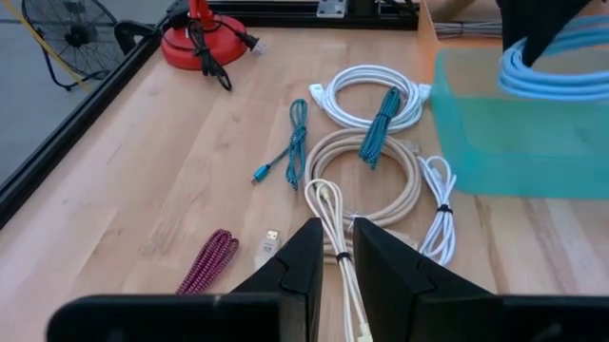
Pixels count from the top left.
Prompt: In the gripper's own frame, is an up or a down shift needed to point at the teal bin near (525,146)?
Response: Down

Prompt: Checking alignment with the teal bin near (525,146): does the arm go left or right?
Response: Right

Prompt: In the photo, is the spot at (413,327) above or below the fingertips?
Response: Below

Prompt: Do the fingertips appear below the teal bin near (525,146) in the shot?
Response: Yes

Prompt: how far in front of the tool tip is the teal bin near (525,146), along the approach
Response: 0.255m

